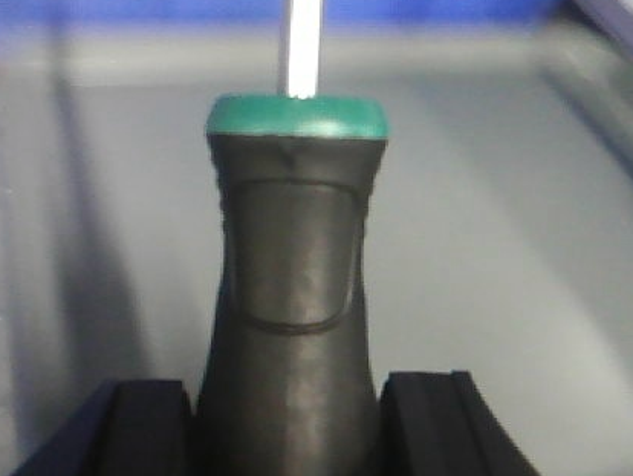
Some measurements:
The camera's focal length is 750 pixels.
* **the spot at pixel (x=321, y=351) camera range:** 9.5 cm.
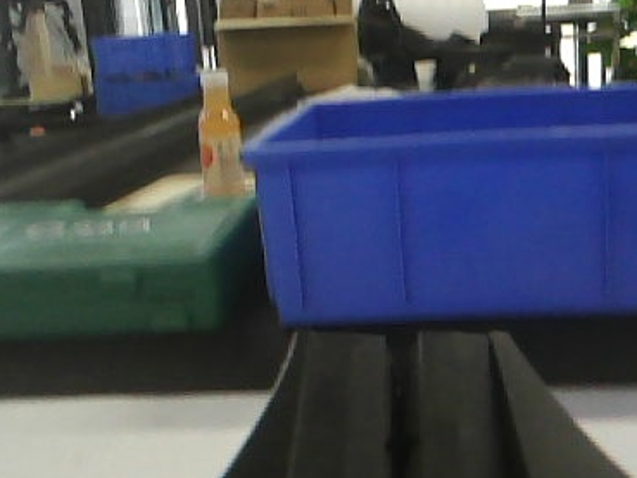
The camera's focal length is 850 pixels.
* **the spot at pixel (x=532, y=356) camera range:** 76.4 cm.
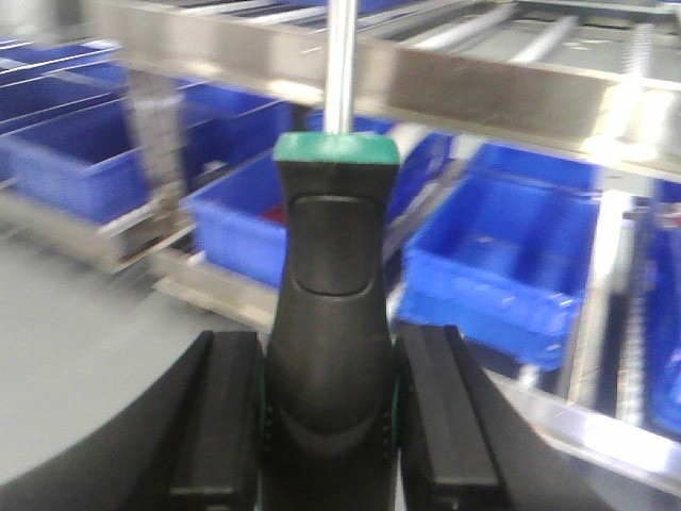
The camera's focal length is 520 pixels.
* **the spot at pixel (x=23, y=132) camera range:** 153.2 cm.
